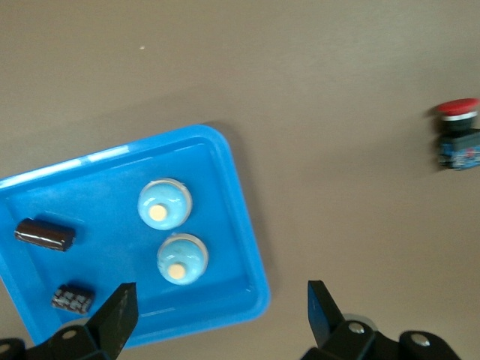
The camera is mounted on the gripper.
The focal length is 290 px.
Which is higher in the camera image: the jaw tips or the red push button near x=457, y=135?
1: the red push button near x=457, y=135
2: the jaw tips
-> 1
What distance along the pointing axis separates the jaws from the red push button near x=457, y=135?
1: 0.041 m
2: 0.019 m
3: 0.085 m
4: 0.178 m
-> 4
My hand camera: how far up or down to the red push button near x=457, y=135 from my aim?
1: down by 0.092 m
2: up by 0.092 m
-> 2
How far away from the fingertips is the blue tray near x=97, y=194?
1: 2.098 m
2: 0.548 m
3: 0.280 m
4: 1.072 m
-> 3
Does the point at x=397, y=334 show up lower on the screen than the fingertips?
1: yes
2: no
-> 1
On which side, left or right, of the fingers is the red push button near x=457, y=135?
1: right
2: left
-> 1
